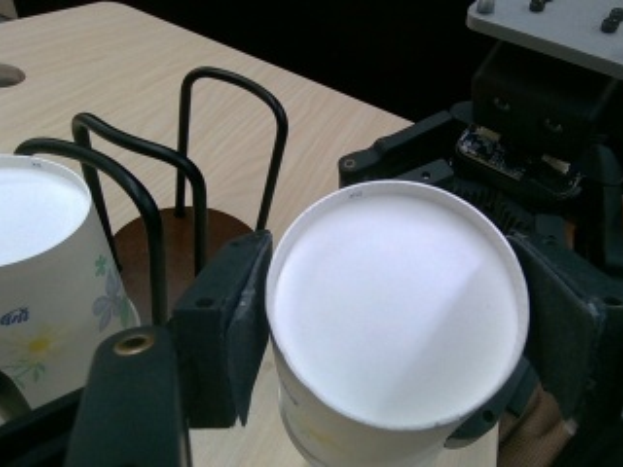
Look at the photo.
**Question:** What's the length of the vector from the rack near 230,107 to the spot at pixel 324,98?
**Answer:** 5.0 inches.

**Question:** How far away does the rack near 230,107 sit from the point where this was shot?
**Answer:** 18.6 inches.

**Question:** please estimate depth for the spot at pixel 230,360
**Answer:** 2.8 inches.

**Question:** What is the range offset of the spot at pixel 265,74 behind the spot at pixel 444,314?
**Answer:** 18.4 inches.

**Question:** Depth-wise, which is further back, the spot at pixel 324,98 or the spot at pixel 561,20?
**Answer:** The spot at pixel 324,98.

**Question:** How far away from the viewer does the spot at pixel 612,189 sit?
**Answer:** 5.8 inches.

